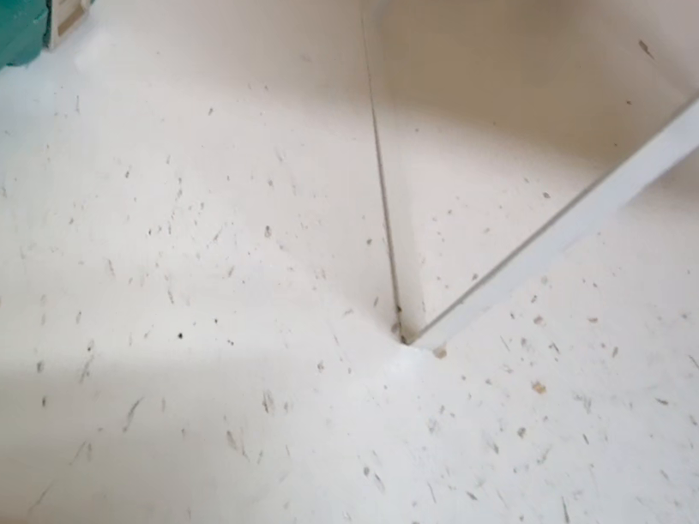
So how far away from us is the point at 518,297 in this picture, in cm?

I'd say 28.0cm.

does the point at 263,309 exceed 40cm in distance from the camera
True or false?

false

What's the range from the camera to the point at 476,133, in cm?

About 33.2cm.

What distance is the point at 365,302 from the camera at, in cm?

I'd say 23.7cm.

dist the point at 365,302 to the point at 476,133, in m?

Around 0.138m.

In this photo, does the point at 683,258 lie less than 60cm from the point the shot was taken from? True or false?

true

